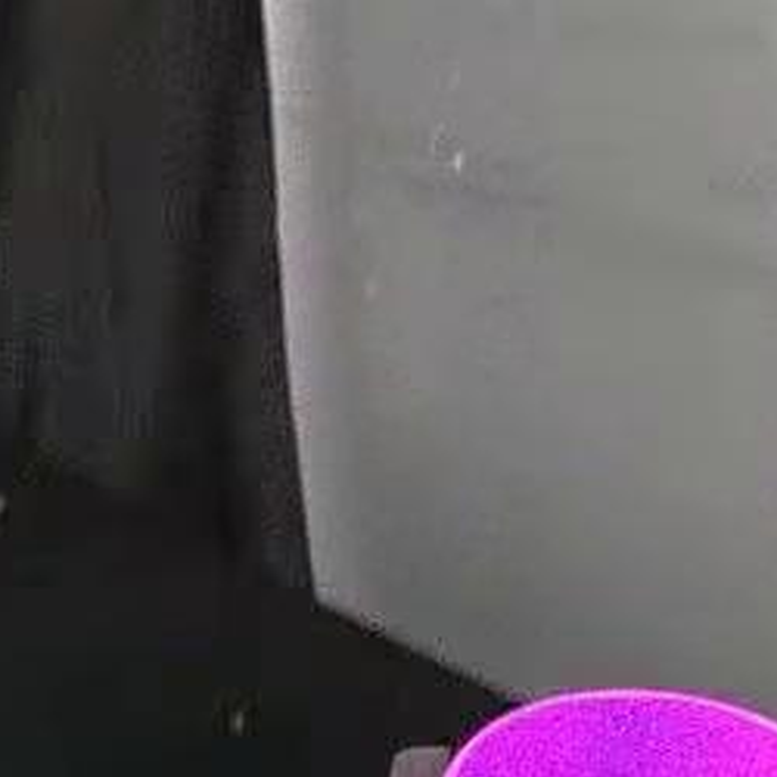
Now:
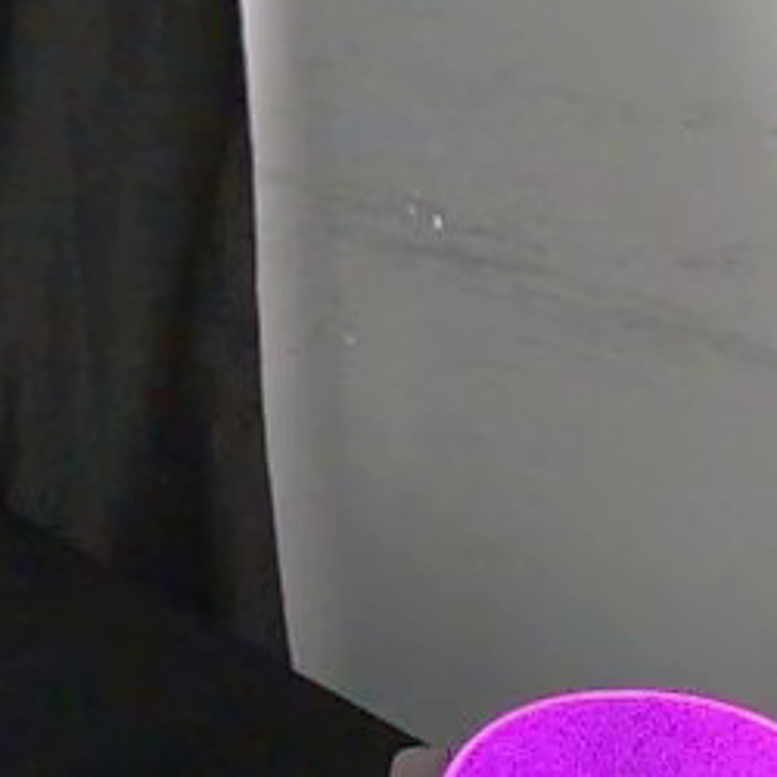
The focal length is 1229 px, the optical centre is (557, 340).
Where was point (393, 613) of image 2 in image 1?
[418, 559]
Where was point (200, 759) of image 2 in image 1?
[228, 684]
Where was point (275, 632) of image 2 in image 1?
[301, 577]
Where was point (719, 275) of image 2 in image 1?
[745, 202]
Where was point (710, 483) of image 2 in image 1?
[737, 416]
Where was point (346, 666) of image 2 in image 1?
[373, 613]
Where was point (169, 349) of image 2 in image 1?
[190, 294]
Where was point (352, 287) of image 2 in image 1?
[373, 229]
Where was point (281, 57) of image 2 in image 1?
out of view
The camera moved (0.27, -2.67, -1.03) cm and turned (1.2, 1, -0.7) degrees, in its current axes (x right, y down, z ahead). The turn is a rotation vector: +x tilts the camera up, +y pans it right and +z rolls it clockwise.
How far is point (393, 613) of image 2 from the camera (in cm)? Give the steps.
Same point in image 1: (418, 559)
Lens distortion: small
With the camera's turn undone = (418, 559) rotated by (-1.2, -1, 0.7) degrees = (393, 584)
Disparity in y = 584 - 613 = -29 px
Pixels from centre = 584 - 340 = 244 px
Depth = (focal length * move down - pixels from centre * move ahead) / disparity = (1229 * (-2.67) - 244 * (-1.03)) / (-29) = (-3281.43 - (-251.32)) / (-29) = -3030.11 / (-29) = 104.5 cm
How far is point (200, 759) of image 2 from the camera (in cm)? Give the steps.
Same point in image 1: (228, 684)
Lens distortion: small
With the camera's turn undone = (228, 684) rotated by (-1.2, -1, 0.7) degrees = (198, 709)
Disparity in y = 709 - 759 = -50 px
Pixels from centre = 709 - 340 = 369 px
Depth = (focal length * move down - pixels from centre * move ahead) / disparity = (1229 * (-2.67) - 369 * (-1.03)) / (-50) = (-3281.43 - (-380.07)) / (-50) = -2901.36 / (-50) = 58.0 cm
